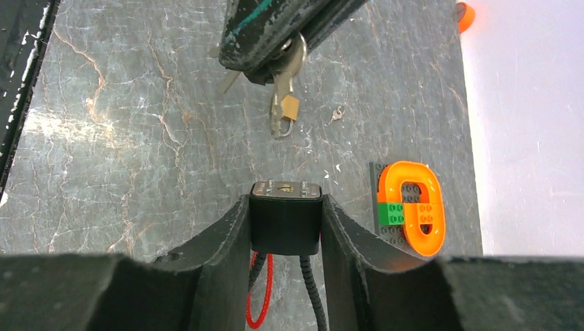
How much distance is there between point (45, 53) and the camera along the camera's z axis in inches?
11.04

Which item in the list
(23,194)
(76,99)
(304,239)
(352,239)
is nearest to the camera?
(352,239)

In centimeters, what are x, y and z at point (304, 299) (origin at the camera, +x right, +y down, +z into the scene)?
(1.7, 16.2, 36.2)

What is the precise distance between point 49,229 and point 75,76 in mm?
147

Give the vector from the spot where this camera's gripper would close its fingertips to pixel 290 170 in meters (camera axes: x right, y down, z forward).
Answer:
(0.001, -0.011, 0.238)

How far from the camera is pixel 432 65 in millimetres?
602

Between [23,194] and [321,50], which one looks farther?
[321,50]

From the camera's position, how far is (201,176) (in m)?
0.330

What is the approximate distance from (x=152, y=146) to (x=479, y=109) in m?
0.657

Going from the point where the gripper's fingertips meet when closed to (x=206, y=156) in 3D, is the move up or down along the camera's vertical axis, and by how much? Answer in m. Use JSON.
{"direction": "up", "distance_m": 0.028}

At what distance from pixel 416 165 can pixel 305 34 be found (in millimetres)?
435

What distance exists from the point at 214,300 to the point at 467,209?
615 millimetres

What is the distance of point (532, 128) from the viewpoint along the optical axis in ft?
1.816

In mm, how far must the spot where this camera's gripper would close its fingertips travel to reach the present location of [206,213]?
200

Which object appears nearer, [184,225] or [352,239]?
[352,239]

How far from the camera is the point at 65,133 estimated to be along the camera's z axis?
0.276 m

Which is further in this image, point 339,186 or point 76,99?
point 339,186

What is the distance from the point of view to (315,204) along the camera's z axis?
0.132m

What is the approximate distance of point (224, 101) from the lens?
14.24 inches

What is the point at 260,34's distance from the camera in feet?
0.274

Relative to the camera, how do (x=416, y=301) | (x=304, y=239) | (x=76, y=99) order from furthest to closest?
1. (x=76, y=99)
2. (x=304, y=239)
3. (x=416, y=301)

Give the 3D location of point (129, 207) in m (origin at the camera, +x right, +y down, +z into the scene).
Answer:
(-0.157, 0.041, 0.290)

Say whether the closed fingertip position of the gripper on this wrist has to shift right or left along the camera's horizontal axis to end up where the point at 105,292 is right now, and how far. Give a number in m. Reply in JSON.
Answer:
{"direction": "left", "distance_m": 0.019}

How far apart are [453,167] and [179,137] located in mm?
499

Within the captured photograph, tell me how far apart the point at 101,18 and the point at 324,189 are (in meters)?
0.325

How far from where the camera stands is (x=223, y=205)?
0.336 m

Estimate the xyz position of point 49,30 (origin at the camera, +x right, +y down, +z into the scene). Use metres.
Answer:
(-0.233, -0.131, 0.286)
